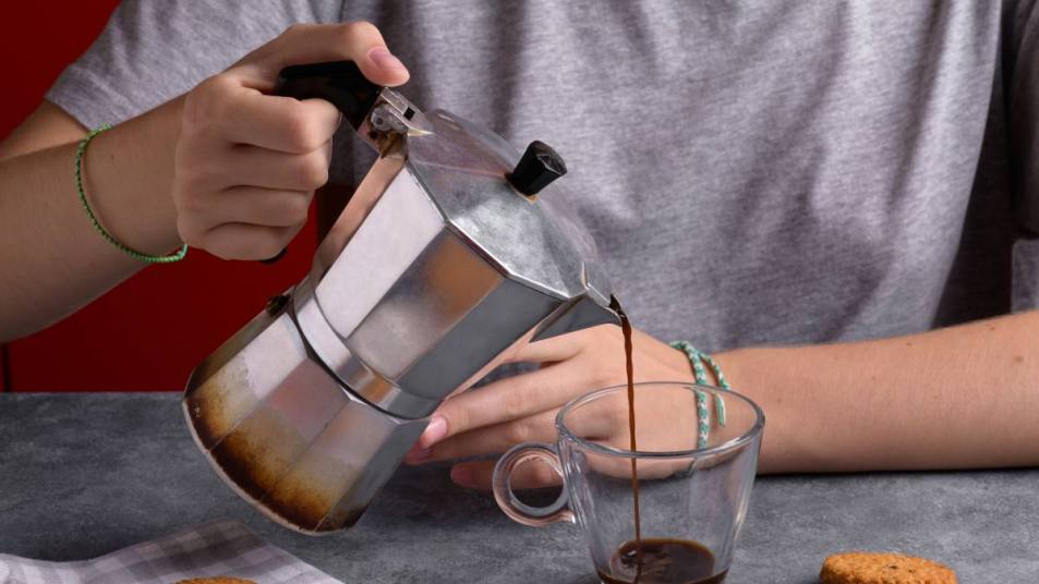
Question: Which is nearer to the camera, would you say: the point at (579, 299) or the green beaded bracelet near (98, 223)?
Answer: point at (579, 299)

Question: Which lies at a shorter distance from the camera: the point at (836, 402) or the point at (705, 475)?
Answer: point at (705, 475)

Question: Find the depth of the stovetop espresso maker near (393, 307). (Unit: millimeters) Digits only.
Answer: 715

Question: What is the distance between the camera and the point at (621, 256) in millimeters? Digits only.
Answer: 1072

